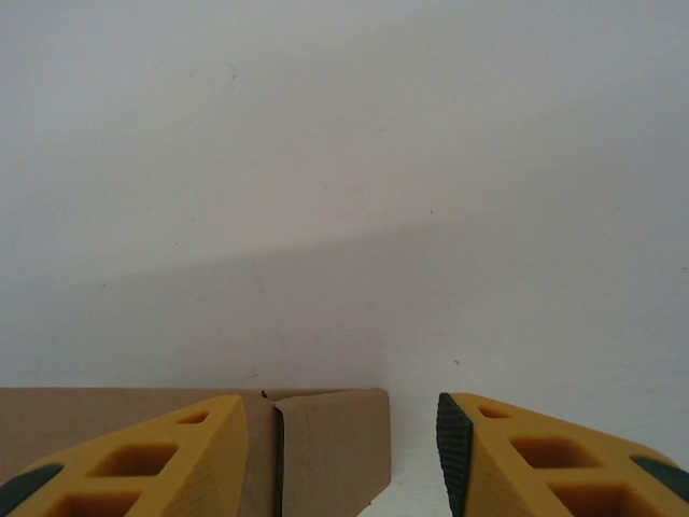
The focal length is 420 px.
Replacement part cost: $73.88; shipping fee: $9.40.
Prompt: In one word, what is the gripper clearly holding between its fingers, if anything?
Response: Nothing

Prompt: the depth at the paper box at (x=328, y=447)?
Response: 13.1 cm.

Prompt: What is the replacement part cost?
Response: The replacement part costs $73.88.

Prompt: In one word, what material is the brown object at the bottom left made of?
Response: Cardboard

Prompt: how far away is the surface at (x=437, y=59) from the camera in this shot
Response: 22.5 cm.

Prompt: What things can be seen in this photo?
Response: A brown cardboard object and two yellow-orange gripper fingers are seen over a white surface.

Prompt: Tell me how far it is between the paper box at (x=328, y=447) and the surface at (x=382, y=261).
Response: 9.9 cm.

